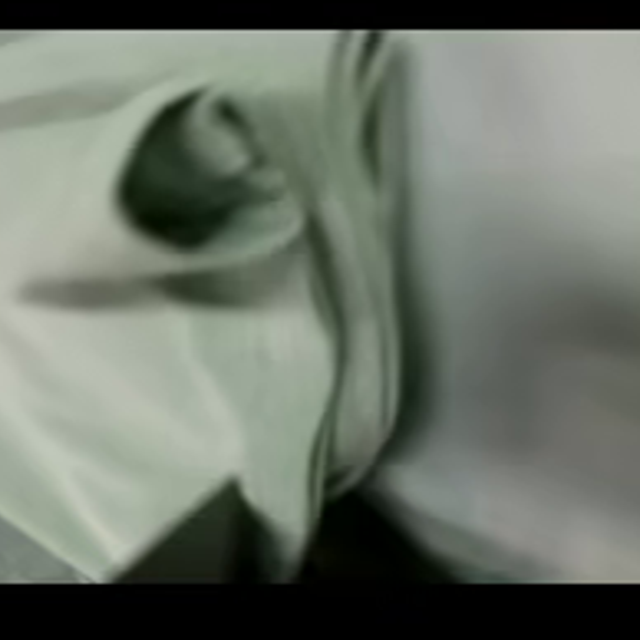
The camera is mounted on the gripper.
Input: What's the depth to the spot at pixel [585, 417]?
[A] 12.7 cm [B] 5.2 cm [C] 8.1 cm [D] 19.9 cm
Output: A
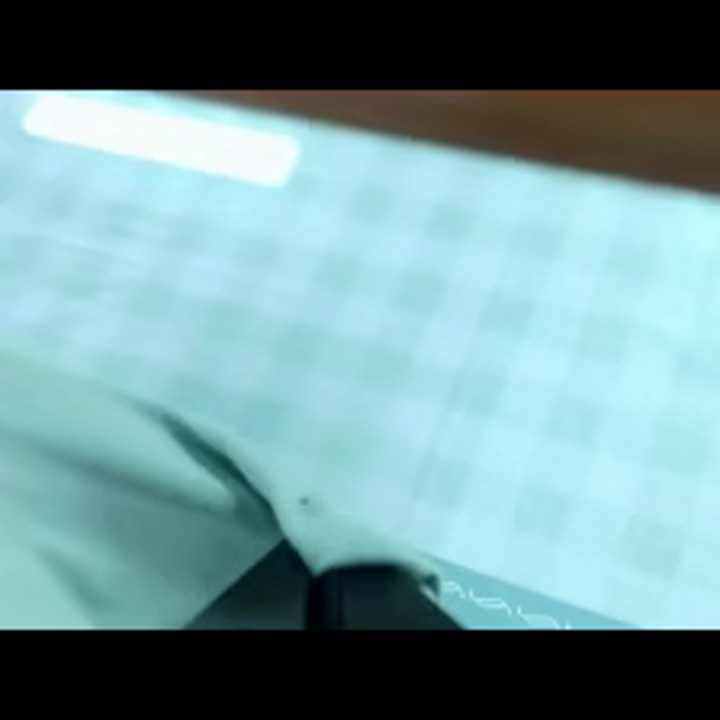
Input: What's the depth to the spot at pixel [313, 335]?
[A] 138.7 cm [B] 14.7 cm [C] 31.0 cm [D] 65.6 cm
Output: D
